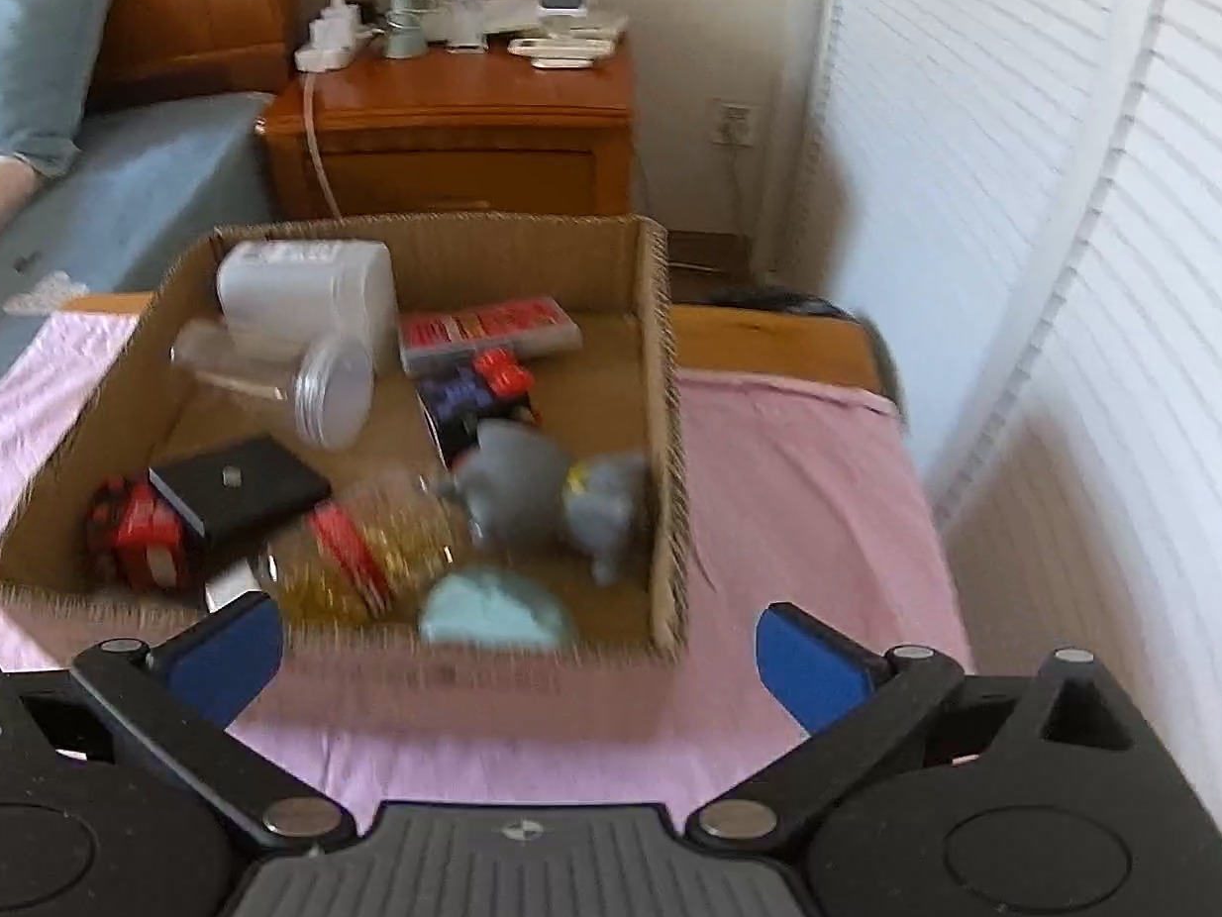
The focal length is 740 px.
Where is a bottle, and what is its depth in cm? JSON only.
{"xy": [367, 551], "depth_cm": 25.2}
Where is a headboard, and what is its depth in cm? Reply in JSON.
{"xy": [186, 6], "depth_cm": 88.0}
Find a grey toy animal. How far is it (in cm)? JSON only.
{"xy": [522, 488], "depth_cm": 26.7}
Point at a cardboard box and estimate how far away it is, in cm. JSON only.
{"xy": [609, 394], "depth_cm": 35.8}
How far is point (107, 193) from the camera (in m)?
0.76
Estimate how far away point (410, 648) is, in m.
0.20
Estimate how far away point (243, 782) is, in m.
0.06
